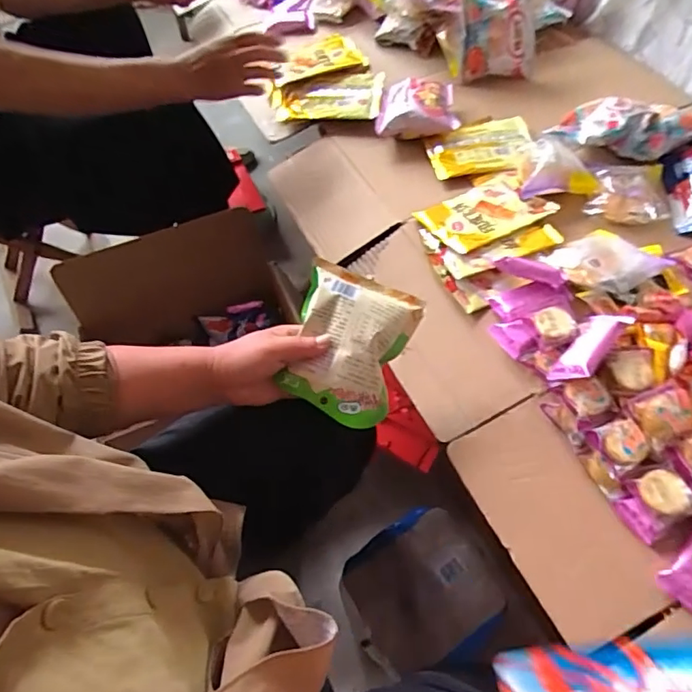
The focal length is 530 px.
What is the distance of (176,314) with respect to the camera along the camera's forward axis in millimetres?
1058

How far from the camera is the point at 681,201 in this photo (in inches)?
27.14

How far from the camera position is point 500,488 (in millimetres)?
539

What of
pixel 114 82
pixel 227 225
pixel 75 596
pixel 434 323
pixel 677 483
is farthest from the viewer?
pixel 227 225

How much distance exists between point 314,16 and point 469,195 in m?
0.54

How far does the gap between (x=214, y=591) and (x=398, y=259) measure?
445 millimetres

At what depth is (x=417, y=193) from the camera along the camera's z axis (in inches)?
28.70

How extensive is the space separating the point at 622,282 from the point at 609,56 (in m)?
0.51

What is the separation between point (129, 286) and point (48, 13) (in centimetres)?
55.0

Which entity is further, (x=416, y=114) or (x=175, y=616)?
(x=416, y=114)

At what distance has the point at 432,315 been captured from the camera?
64.8 cm

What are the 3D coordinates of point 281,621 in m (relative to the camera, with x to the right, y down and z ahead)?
(-0.049, 0.208, 0.400)

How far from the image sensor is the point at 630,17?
0.84m

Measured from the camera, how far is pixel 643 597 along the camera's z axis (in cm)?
46.8

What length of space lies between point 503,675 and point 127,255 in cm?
86.1

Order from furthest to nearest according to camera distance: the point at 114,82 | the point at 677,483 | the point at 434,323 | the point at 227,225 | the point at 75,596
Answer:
the point at 227,225
the point at 114,82
the point at 434,323
the point at 677,483
the point at 75,596

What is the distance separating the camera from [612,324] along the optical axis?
1.779 ft

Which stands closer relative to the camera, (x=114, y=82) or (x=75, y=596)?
(x=75, y=596)

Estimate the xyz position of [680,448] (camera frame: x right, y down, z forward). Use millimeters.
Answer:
(314, 96, 496)

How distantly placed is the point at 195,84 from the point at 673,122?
25.84 inches

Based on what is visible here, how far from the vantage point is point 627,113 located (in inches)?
26.73

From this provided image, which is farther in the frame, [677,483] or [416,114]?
[416,114]

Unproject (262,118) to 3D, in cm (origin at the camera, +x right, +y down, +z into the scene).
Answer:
(-13.7, -37.3, 86.8)
